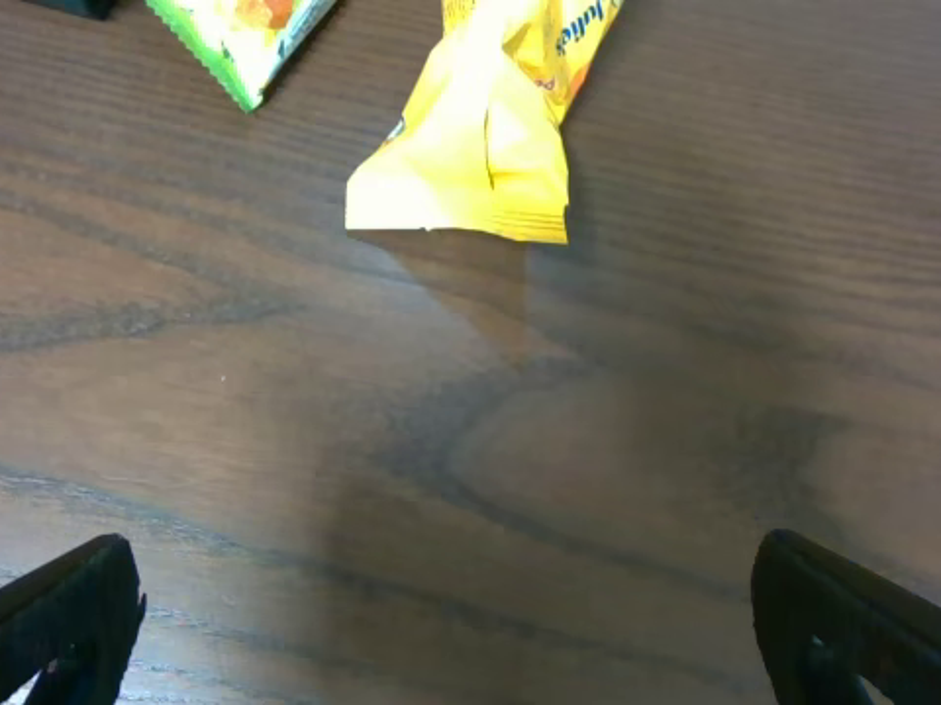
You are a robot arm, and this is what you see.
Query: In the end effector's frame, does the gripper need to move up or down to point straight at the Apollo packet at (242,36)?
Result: Up.
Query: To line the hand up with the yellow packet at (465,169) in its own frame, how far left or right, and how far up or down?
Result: Right 0.3 in, then up 1.8 in.
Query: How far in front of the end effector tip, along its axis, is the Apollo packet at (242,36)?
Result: Approximately 5.1 in.
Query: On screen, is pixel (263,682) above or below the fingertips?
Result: Below.
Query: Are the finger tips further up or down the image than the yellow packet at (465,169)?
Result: Down.
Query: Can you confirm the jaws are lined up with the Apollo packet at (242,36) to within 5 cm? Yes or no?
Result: No.
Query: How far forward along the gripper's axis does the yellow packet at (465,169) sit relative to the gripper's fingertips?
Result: Approximately 3.6 in.
